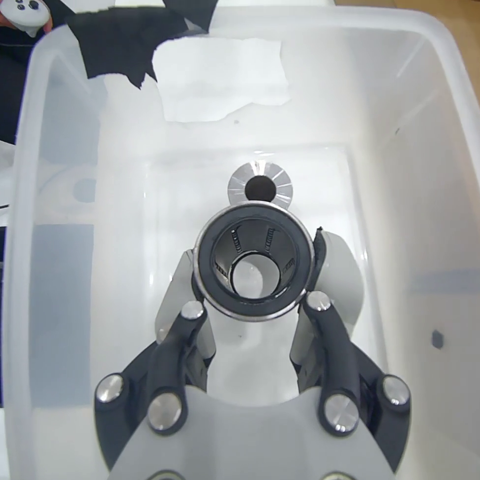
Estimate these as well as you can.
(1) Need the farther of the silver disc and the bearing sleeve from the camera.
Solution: silver disc
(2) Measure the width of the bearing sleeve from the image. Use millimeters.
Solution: 52
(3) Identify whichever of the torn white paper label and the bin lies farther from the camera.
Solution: torn white paper label
